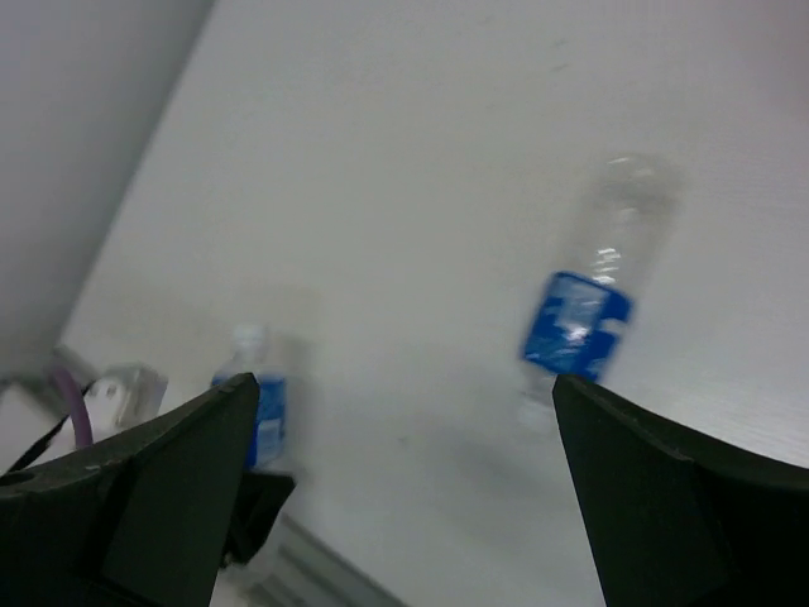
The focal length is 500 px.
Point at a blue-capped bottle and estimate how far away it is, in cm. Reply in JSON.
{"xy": [622, 226], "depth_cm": 39.7}
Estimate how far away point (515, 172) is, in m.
0.451
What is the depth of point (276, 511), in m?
0.394
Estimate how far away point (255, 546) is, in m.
0.370
